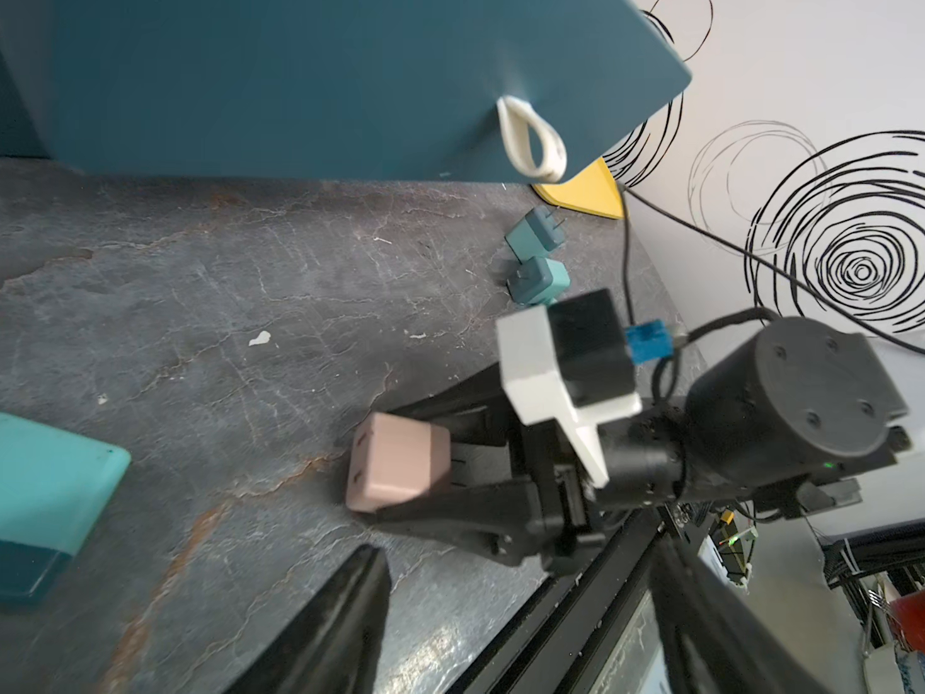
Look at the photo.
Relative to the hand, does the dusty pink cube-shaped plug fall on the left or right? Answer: Left
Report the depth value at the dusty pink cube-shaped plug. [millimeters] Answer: 209 mm
